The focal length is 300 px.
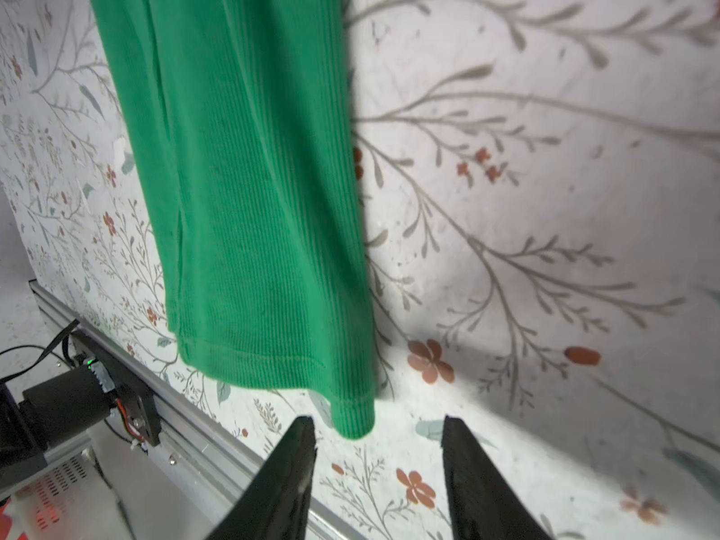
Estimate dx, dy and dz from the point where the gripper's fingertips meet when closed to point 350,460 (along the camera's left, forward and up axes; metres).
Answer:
(0.010, 0.062, -0.043)

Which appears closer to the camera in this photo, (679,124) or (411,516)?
(679,124)

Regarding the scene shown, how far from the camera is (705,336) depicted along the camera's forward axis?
2.54 inches

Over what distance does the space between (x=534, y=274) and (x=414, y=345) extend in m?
0.049

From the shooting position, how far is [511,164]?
78 mm

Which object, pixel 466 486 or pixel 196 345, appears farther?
pixel 196 345

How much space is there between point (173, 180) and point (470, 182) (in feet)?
0.483

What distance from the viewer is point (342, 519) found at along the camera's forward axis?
178 mm

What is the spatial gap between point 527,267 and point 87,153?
31.3 cm

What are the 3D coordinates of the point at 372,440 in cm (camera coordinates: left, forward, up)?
(-0.7, 14.2, -7.4)

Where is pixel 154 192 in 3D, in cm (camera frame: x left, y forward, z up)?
(11.4, 17.6, 4.1)

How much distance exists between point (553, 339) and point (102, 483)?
0.897 meters

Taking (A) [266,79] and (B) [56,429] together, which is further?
(B) [56,429]

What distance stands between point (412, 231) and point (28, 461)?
0.422 metres

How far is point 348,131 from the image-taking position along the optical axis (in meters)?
0.102

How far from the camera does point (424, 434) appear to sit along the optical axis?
0.123 m

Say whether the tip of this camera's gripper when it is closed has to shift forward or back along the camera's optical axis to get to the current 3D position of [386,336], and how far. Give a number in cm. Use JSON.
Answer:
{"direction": "forward", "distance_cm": 2.5}

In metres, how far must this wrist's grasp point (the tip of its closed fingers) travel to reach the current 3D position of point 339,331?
0.035

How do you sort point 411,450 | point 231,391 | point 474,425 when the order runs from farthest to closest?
point 231,391 > point 411,450 > point 474,425

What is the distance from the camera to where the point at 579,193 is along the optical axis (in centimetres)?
7.1

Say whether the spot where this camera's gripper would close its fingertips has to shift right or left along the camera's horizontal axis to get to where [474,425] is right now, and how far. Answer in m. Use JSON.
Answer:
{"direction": "right", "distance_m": 0.037}

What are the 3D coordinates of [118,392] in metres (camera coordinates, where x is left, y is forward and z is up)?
(0.264, 0.352, -0.125)

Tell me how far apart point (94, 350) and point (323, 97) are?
0.419 metres

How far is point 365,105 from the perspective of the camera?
98 mm

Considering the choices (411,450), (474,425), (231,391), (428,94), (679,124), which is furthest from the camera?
(231,391)

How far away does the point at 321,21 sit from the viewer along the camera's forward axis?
9.3 cm

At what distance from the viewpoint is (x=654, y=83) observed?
5.8 cm
